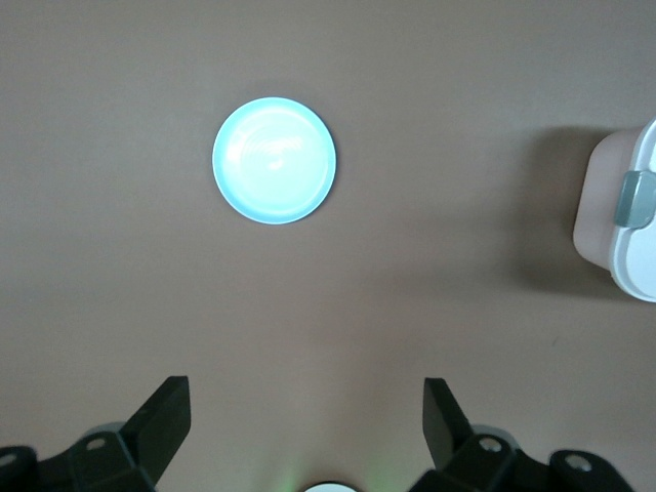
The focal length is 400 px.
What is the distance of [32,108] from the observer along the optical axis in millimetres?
610

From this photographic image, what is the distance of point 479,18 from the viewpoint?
0.560 m

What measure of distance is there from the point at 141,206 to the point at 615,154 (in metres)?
0.686

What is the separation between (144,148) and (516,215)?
0.587 meters

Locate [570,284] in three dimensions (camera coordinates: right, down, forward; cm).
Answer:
(38.2, 5.4, 63.0)

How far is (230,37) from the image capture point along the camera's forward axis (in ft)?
1.898

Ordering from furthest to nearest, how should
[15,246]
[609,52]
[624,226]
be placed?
[15,246], [609,52], [624,226]

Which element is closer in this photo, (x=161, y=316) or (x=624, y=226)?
(x=624, y=226)

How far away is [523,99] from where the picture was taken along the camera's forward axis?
0.579m

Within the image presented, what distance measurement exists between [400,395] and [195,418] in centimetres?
36.5

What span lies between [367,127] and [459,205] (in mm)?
185

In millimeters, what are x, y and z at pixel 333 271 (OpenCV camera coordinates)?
(4, 33, 641)

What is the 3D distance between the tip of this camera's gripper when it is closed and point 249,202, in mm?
484

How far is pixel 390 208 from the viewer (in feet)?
2.026

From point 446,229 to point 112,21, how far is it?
590 mm

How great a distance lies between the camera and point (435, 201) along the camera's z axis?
613 mm

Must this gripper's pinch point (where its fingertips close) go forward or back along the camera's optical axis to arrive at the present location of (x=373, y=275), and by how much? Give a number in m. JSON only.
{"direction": "forward", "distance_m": 0.475}

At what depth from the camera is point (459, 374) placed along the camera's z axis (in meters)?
0.667

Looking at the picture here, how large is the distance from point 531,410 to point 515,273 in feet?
0.813

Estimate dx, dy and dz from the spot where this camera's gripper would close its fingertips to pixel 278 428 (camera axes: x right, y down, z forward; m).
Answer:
(-0.083, 0.254, 0.537)

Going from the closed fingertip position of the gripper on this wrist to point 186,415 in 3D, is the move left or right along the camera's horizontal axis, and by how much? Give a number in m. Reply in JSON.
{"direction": "left", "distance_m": 0.045}

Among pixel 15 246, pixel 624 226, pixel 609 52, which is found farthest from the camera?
pixel 15 246

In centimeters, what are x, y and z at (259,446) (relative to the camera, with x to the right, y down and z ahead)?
(-12.8, 35.2, 71.0)

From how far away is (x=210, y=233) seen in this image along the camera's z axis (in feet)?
2.088

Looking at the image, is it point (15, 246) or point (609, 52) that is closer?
point (609, 52)

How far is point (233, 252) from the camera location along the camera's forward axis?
641 mm

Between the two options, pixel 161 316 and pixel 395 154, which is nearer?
pixel 395 154
